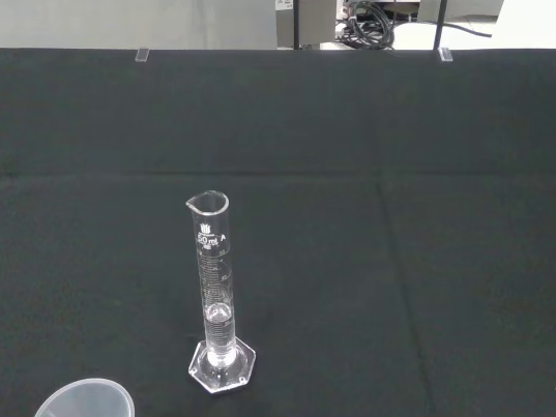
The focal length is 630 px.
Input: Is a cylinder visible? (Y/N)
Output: Y
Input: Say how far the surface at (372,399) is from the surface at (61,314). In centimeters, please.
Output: 31.0 centimeters
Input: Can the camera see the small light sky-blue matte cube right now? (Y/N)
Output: N
